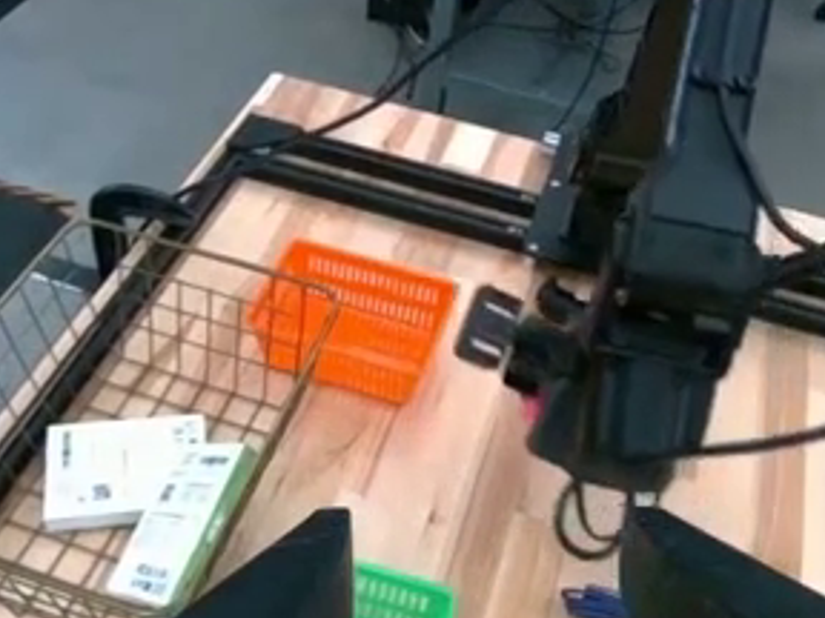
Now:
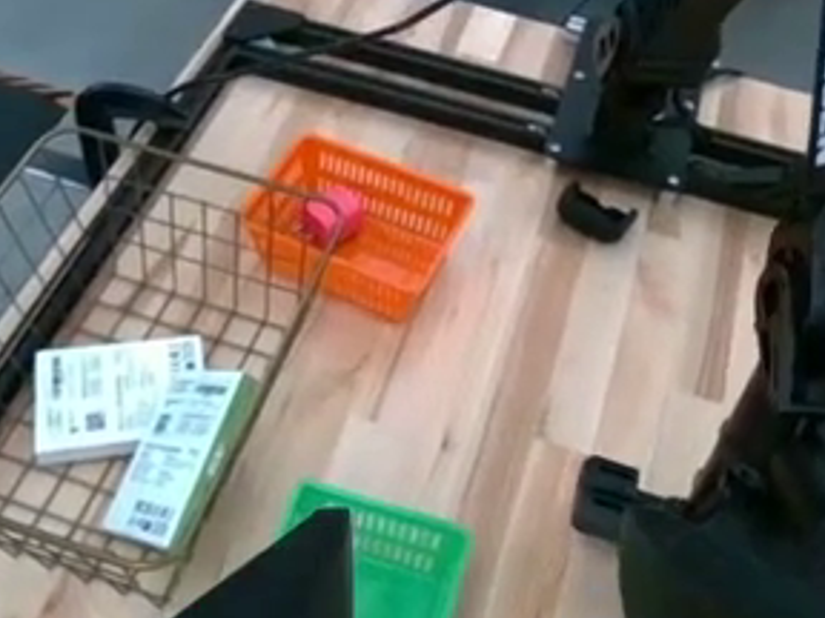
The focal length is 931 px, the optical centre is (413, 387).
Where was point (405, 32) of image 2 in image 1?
[393, 143]
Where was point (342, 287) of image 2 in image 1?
[335, 372]
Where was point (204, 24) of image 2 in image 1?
[210, 136]
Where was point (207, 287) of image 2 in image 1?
[209, 370]
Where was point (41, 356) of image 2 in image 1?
[53, 430]
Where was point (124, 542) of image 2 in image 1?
[125, 603]
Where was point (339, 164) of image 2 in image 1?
[328, 265]
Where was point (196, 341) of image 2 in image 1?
[198, 420]
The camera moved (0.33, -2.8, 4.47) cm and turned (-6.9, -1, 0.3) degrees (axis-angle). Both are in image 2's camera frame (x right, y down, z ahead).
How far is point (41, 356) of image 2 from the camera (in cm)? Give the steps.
In image 1: (53, 430)
Lens distortion: small
With the camera's turn undone = (53, 430) rotated by (6.9, 1, -0.3) degrees = (71, 320)
Shift in y = 320 - 356 = -36 px
Pixels from centre = 320 - 387 = -67 px
Depth = (focal length * move down - pixels from centre * move ahead) / shift = (931 * (-2.8) - (-67) * 4.47) / (-36) = (-2606.8 - (-299.49)) / (-36) = -2307.31 / (-36) = 64.1 cm
